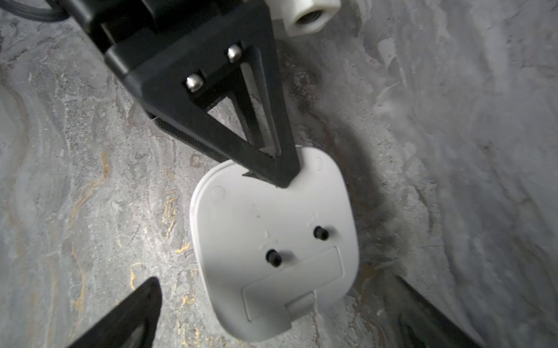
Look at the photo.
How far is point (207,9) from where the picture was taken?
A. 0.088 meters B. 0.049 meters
A.
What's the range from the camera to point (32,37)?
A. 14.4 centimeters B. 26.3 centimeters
B.
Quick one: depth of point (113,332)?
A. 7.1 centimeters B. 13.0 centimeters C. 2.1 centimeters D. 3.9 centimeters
A.
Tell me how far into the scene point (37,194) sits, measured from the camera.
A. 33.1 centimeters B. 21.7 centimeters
B.
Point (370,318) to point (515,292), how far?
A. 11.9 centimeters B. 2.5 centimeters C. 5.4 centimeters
A.
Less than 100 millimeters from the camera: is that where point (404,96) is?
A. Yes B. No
B.
